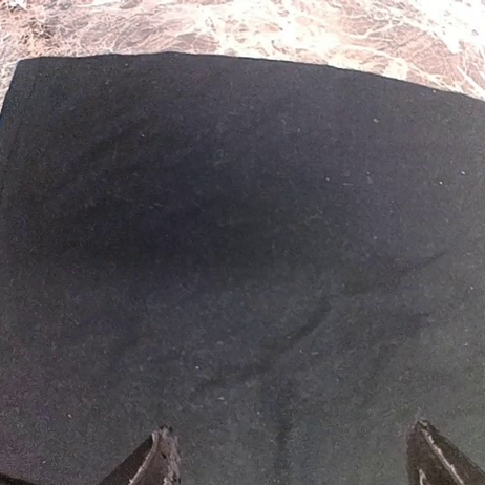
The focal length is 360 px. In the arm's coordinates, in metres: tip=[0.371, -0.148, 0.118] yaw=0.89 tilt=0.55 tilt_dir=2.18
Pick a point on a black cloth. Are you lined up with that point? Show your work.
Black cloth: pixel (279, 261)
Going straight down, the gripper lands at: (262, 370)
Offset right in the image ≈ 0.011 m
Offset up in the image ≈ 0.060 m
Image right, in the arm's axes = (cos(yaw), sin(yaw)) = (cos(0.89), sin(0.89)) = (0.629, 0.777)
Image up, in the arm's axes = (-sin(yaw), cos(yaw)) = (-0.777, 0.629)
Move = offset right × image right + offset up × image up = 0.011 × (0.629, 0.777) + 0.060 × (-0.777, 0.629) = (-0.040, 0.046) m
Target = tip + move = (0.371, -0.148) + (-0.040, 0.046) = (0.331, -0.102) m
Length of the move = √((-0.040)² + 0.046²) = 0.061 m
Lined up (within 0.02 m)? 0.061 ≥ 0.02, so no
